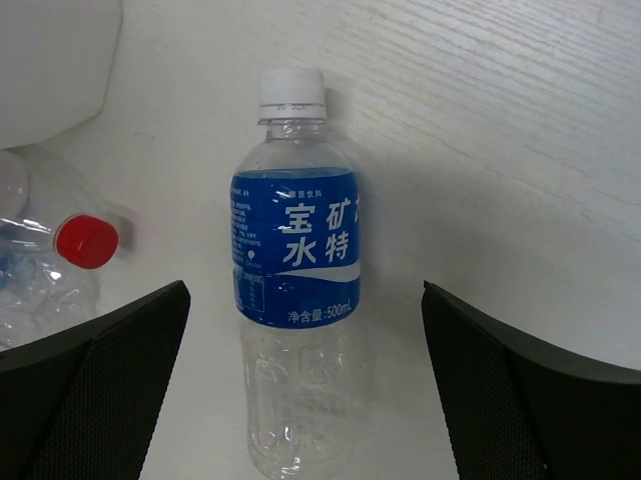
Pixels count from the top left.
How far is the surface at (x=210, y=67) away from the surface at (x=526, y=441)?
a) 428 millimetres b) 226 millimetres

b) 226 millimetres

The surface at (x=538, y=385) — depth?
a) 126 millimetres b) 69 millimetres c) 38 millimetres

b) 69 millimetres

What is the direct line distance between the surface at (x=622, y=16) and the surface at (x=538, y=385)?
a) 77 millimetres b) 116 millimetres c) 174 millimetres

c) 174 millimetres

Hey, which is nearer the camera, the surface at (x=210, y=67) or the surface at (x=538, y=351)?
a) the surface at (x=210, y=67) b) the surface at (x=538, y=351)

b) the surface at (x=538, y=351)

If I'm looking through this camera, how far away is the surface at (x=622, y=16)?
a) 69 millimetres b) 105 millimetres c) 45 millimetres d) 161 millimetres

d) 161 millimetres

distance camera the surface at (x=92, y=291)
a) 156 millimetres b) 306 millimetres c) 600 millimetres

b) 306 millimetres

Compute the norm of the vector from the surface at (x=92, y=291) to the surface at (x=605, y=248).
a) 95 millimetres b) 340 millimetres c) 644 millimetres d) 180 millimetres

b) 340 millimetres

How much more remote from the camera is the surface at (x=605, y=248) than the surface at (x=526, y=441)?
a) 202 millimetres b) 114 millimetres c) 356 millimetres d) 65 millimetres

b) 114 millimetres

